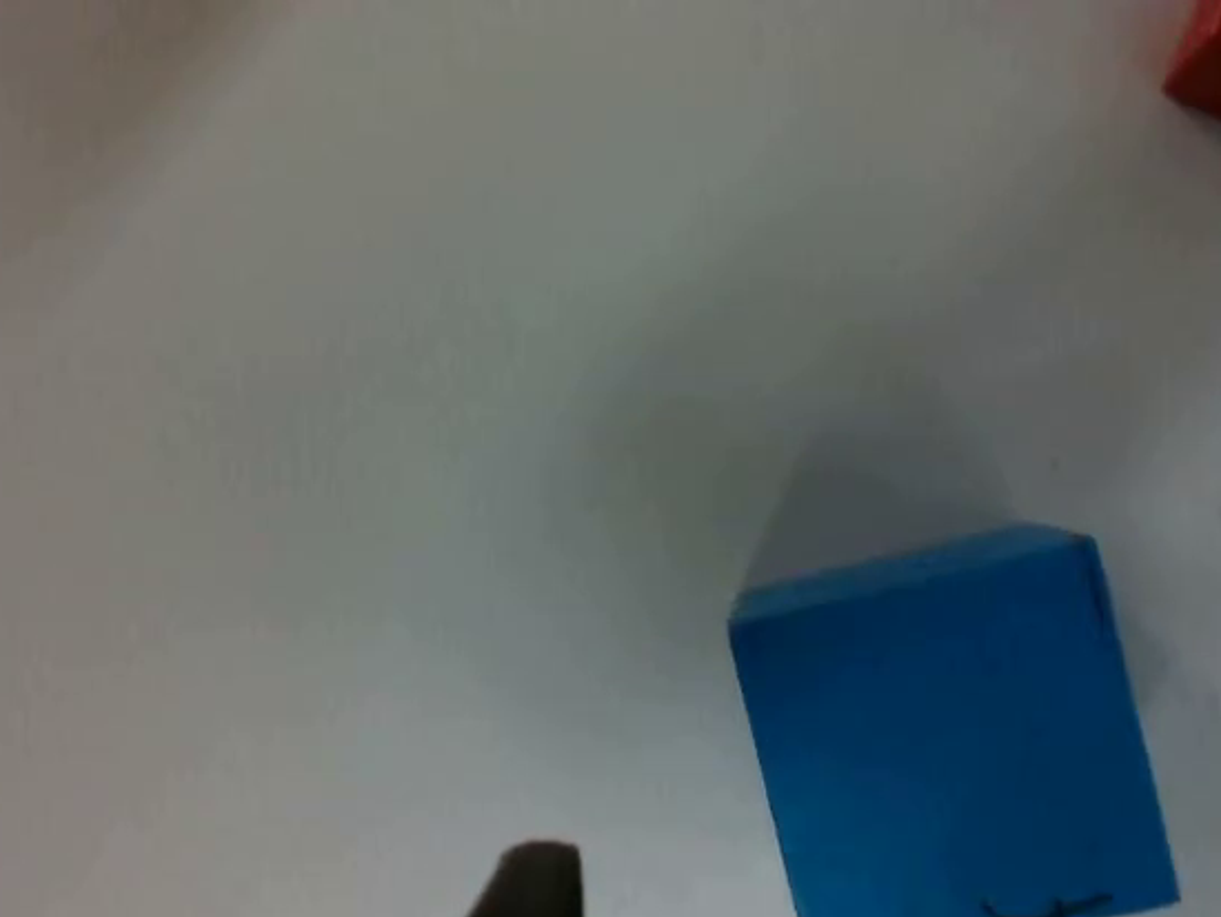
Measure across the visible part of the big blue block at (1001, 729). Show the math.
Real size ≈ 4.9 cm
Edges: (765, 786), (1132, 698)
Size in the image = √((1132 − 765)² + (786 − 698)²) = 377 px
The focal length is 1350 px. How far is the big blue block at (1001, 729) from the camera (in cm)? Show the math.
Distance = focal length × real size / size in the image = 1350 × 4.9 / 377 = 17.5 cm
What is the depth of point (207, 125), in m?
0.234
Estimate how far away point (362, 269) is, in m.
0.233
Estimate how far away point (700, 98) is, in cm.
22.7
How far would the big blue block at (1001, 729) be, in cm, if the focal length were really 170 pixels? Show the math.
Distance = focal length × real size / size in the image = 170 × 4.9 / 377 = 2.2 cm
